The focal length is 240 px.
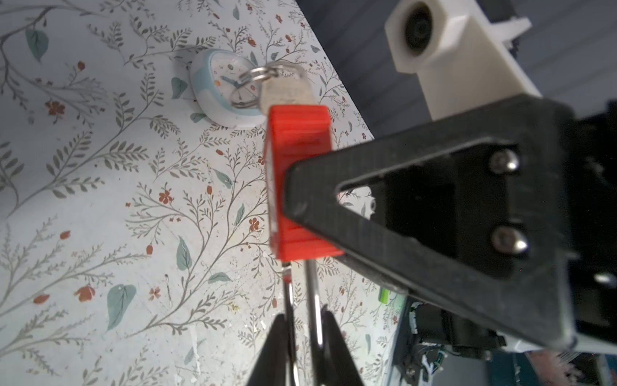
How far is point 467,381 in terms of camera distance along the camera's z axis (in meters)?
0.581

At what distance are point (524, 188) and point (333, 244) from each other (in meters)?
0.055

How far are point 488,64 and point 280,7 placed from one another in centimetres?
51.3

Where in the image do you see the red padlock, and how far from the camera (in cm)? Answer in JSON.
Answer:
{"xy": [302, 132], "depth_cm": 7.6}

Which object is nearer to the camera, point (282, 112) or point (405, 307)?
point (282, 112)

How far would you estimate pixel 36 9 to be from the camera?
0.217 metres

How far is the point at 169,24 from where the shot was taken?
309 millimetres

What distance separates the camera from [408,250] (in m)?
0.067

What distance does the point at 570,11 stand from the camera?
403 millimetres

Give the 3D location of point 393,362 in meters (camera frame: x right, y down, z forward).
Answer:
(0.145, 0.270, 0.427)

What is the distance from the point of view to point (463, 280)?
6.5 cm

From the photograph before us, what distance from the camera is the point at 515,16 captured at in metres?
0.108

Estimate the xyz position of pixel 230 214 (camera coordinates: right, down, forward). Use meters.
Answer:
(-0.095, 0.024, 0.297)

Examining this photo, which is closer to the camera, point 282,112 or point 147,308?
point 282,112

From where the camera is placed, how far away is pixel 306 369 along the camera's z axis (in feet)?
1.016

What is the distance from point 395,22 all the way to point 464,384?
72.1 centimetres

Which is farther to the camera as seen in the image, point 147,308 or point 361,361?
point 361,361

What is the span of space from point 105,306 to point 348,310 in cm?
30.9
